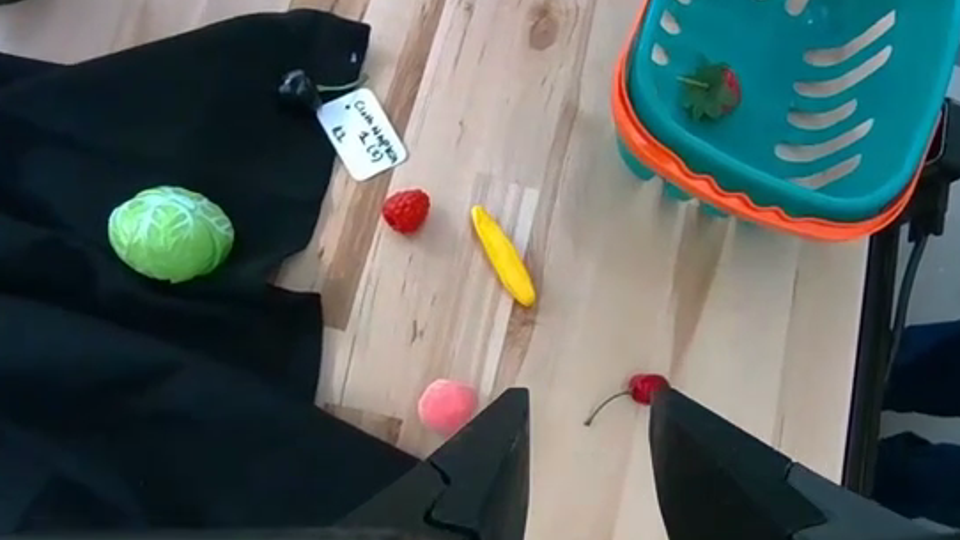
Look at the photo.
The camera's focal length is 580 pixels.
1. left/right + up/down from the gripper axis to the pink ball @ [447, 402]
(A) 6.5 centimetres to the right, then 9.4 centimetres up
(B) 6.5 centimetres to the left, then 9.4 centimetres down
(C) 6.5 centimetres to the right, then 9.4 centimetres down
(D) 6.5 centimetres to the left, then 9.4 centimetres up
B
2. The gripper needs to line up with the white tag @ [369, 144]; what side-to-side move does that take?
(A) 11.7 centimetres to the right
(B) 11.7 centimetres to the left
B
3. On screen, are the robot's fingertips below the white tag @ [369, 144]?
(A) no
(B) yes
B
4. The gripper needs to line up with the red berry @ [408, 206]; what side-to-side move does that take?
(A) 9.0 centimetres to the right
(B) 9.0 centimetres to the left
B
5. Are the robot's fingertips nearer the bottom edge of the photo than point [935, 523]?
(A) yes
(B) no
B
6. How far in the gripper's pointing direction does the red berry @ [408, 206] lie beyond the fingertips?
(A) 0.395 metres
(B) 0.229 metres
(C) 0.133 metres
B
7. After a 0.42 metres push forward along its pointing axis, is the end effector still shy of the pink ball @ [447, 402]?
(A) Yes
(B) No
B
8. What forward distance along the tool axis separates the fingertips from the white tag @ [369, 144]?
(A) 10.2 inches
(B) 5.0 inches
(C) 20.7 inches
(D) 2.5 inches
A
